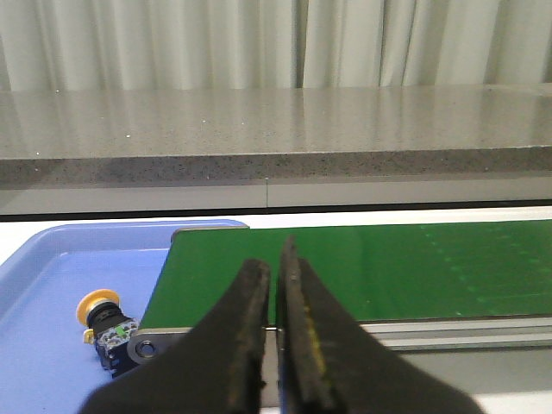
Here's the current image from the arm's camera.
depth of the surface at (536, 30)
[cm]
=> Its depth is about 113.9 centimeters.
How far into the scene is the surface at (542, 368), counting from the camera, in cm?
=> It's about 32.0 centimeters away.
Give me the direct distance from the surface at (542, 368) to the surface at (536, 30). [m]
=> It comes to 1.106 meters.
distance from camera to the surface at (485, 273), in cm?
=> Its depth is about 35.4 centimeters.
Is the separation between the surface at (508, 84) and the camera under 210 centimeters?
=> Yep.
